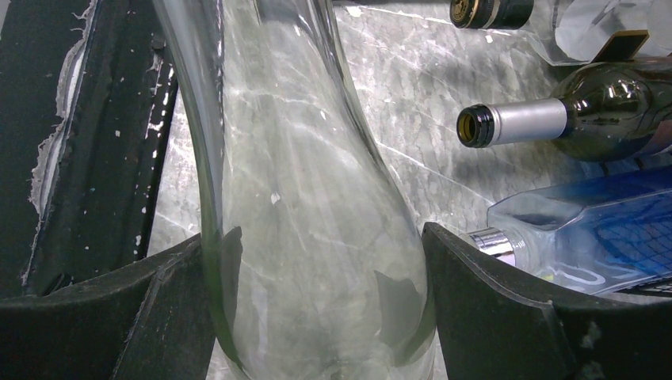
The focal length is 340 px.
Looking down the gripper's axis, the fingertips are behind the bottle at pixel [603, 118] by 10.6 centimeters.
Compared with the jaws, the bottle at pixel [603, 118] is off to the right.
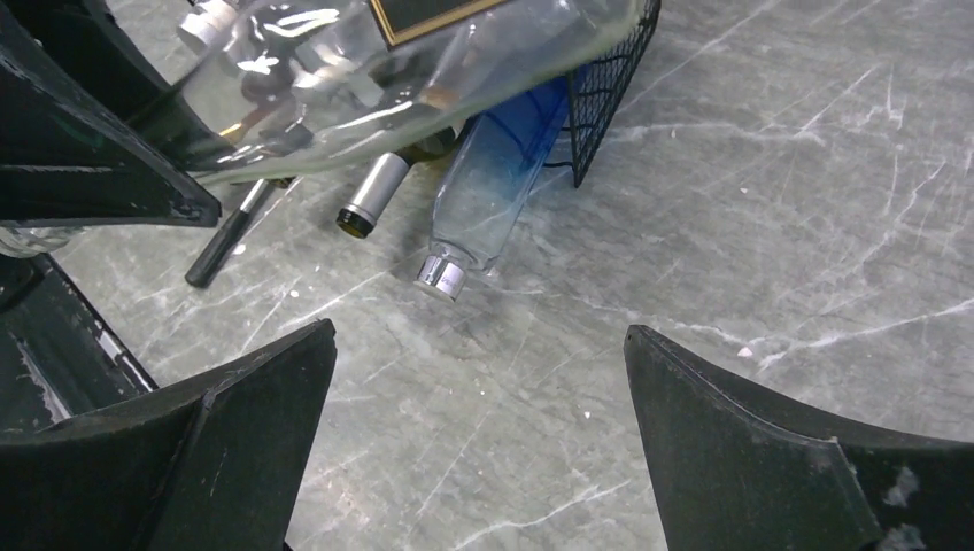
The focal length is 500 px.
Looking down the gripper's axis, the fingertips are behind the bottle at pixel [492, 175] by 20.9 centimeters.
Compared with the jaws, the black handle is off to the left.
